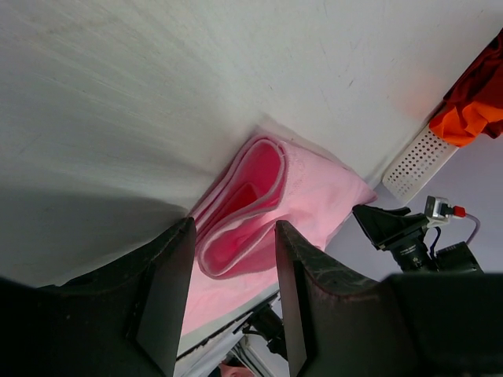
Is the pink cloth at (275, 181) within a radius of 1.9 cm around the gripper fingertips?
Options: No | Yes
No
